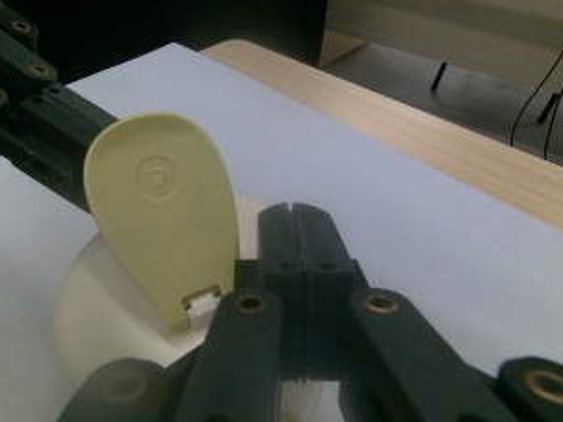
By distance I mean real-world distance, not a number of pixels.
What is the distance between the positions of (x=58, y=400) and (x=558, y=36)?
1430 mm

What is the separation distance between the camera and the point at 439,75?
1860 millimetres

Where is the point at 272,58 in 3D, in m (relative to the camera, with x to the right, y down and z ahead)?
(-0.013, -0.201, 0.534)

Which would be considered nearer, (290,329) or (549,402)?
(549,402)

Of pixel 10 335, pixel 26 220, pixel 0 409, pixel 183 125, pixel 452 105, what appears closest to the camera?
pixel 183 125

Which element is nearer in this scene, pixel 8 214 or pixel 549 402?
pixel 549 402

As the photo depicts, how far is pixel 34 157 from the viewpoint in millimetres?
102

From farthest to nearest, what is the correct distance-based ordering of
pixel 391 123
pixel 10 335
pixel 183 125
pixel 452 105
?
1. pixel 452 105
2. pixel 391 123
3. pixel 10 335
4. pixel 183 125

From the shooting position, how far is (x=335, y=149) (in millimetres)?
349

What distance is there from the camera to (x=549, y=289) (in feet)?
0.810

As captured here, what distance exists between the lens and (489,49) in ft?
4.277

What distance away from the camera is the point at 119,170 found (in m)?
0.086

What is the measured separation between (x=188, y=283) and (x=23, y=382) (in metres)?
0.168

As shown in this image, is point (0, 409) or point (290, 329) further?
point (0, 409)

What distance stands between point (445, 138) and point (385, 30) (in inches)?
50.01

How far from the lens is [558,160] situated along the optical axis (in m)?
1.460

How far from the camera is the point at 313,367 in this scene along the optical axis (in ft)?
0.267

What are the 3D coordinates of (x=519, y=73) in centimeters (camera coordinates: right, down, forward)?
(72.5, -42.2, 128.7)

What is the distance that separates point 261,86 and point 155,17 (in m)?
0.490

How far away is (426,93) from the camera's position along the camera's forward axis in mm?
1820

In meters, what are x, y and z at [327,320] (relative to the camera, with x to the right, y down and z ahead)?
(0.009, 0.022, 0.081)

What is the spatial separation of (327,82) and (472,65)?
110.1 centimetres

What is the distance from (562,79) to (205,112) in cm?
123.4
